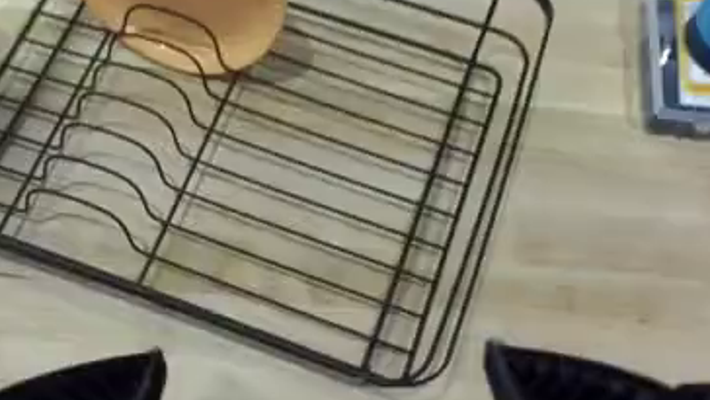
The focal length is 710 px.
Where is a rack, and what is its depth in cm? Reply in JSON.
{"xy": [270, 196], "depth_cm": 53.6}
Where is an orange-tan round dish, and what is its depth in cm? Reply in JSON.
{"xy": [192, 4], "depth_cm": 53.2}
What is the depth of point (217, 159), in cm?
54.4
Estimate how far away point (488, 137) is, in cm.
55.7
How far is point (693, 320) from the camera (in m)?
0.514
